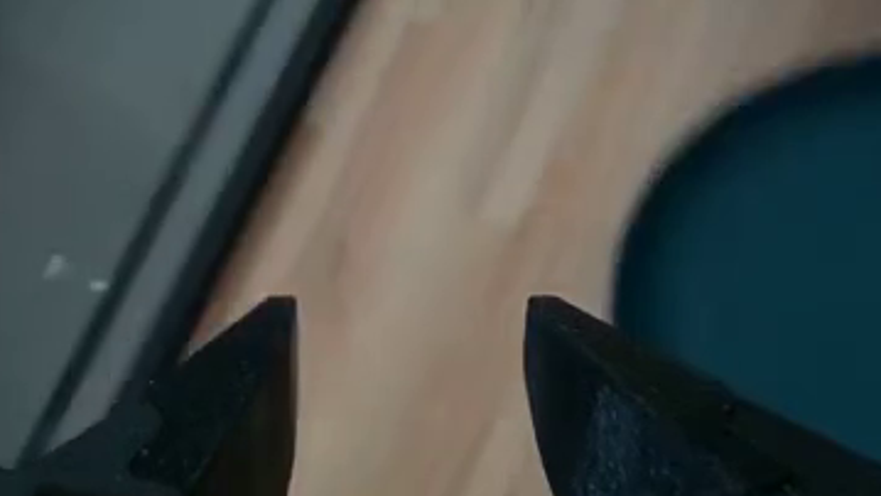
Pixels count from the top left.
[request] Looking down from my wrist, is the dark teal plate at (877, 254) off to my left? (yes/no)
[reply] No.
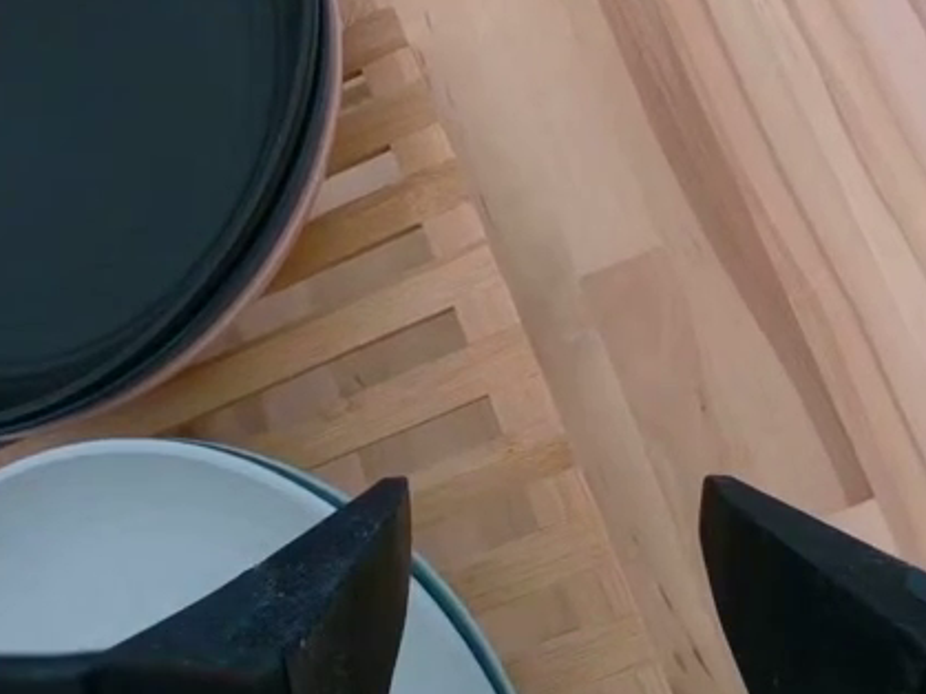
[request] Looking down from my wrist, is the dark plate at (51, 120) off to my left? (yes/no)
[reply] Yes.
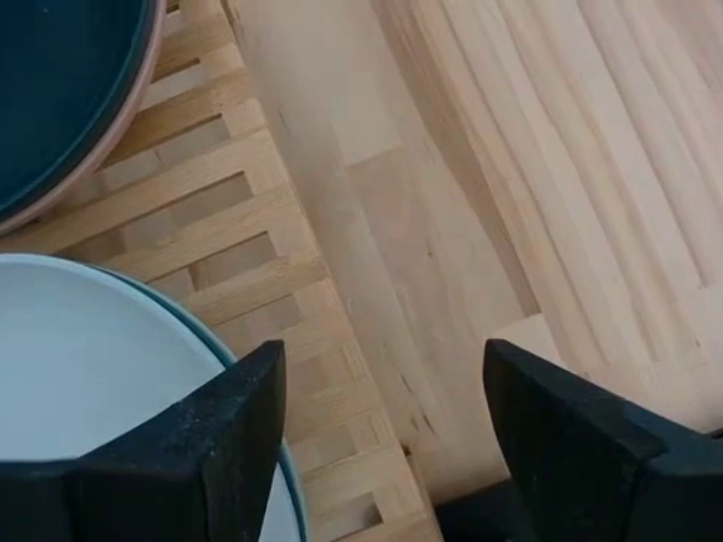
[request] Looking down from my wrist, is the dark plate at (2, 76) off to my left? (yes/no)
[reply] Yes.
